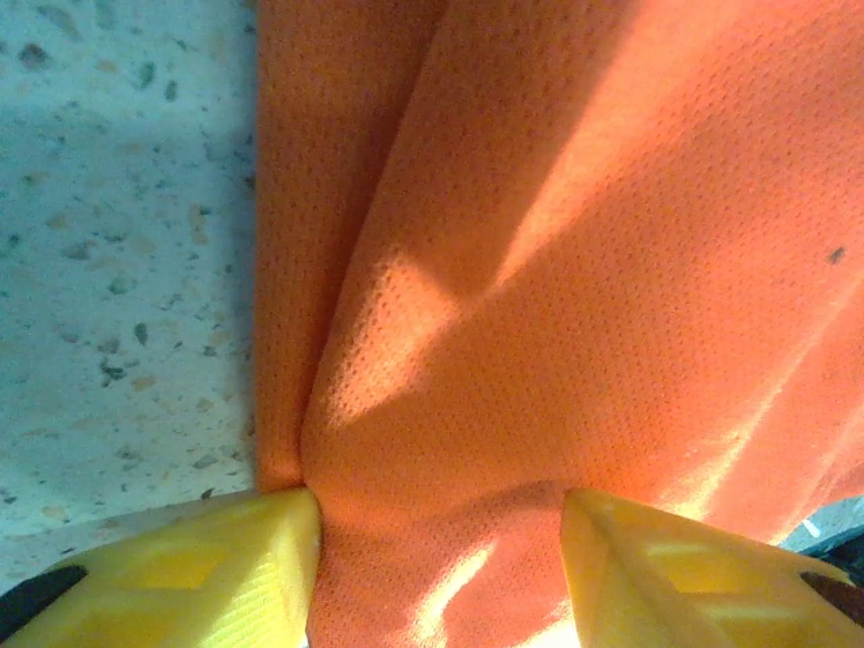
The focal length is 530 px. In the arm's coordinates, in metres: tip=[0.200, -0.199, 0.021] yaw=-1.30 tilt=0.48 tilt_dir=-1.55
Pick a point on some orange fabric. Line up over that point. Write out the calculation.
Orange fabric: at (562, 226)
Spot straight below the gripper: (439, 516)
Error right in the picture: about 0.018 m
Error up in the picture: about 0.052 m
Picture right, in the arm's axes = (cos(yaw), sin(yaw)) = (cos(-1.30), sin(-1.30)) = (0.267, -0.964)
Picture up, in the arm's axes = (-sin(yaw), cos(yaw)) = (0.964, 0.267)
Move = error right * picture right + error up * picture up = 0.018 * (0.267, -0.964) + 0.052 * (0.964, 0.267) = (0.055, -0.003) m
Target = tip + move = (0.200, -0.199) + (0.055, -0.003) = (0.255, -0.202) m
Distance to move = sqrt(0.055^2 + (-0.003)^2) = 0.055 m
Lined up before moving (within 0.02 m)? 0.055 >= 0.02, so no
